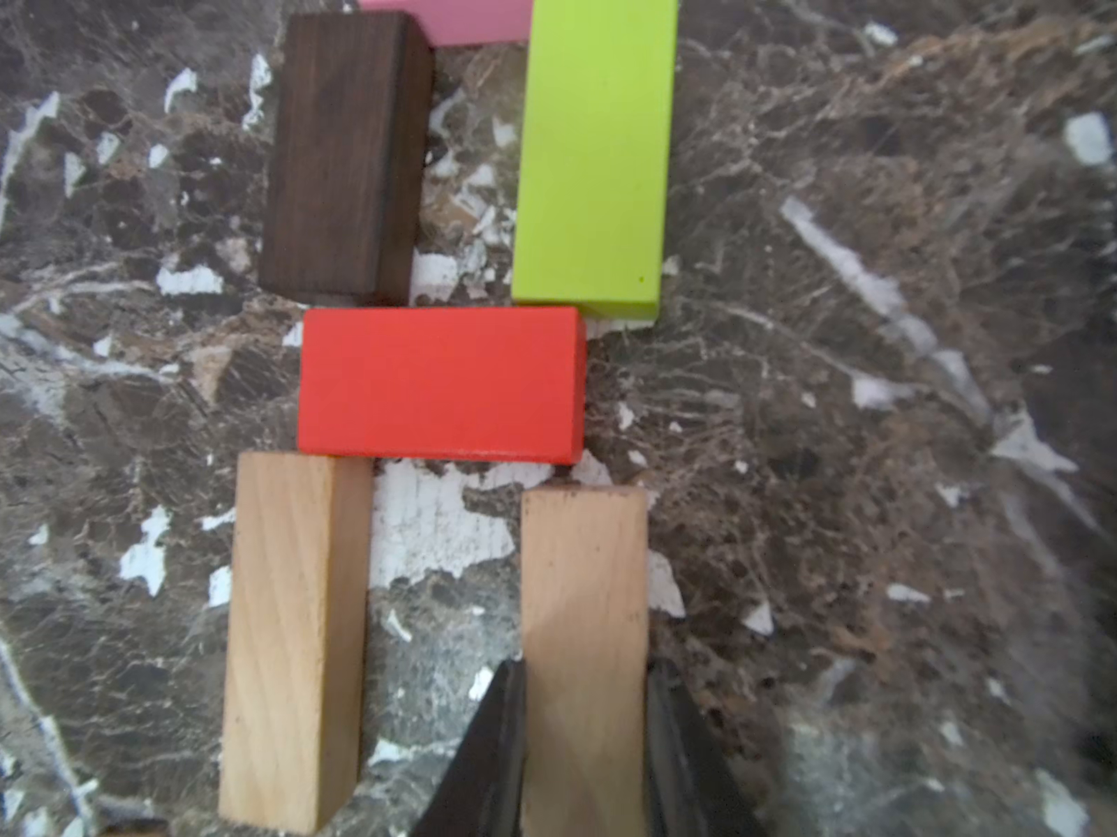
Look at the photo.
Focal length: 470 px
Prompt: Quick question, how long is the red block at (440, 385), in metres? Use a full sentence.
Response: Judging from the image, the red block at (440, 385) is about 0.062 metres long.

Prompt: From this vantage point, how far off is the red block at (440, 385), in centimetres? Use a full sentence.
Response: Relative to the camera, the red block at (440, 385) sits at a depth of 9.7 centimetres.

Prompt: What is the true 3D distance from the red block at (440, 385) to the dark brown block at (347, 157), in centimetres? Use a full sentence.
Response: Between the red block at (440, 385) and the dark brown block at (347, 157), the distance is 5.2 centimetres.

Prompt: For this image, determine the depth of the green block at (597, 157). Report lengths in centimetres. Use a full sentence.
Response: The green block at (597, 157) is at a depth of 9.4 centimetres.

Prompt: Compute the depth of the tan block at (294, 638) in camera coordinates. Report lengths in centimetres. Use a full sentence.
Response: The camera is separated from the tan block at (294, 638) by 10.1 centimetres.

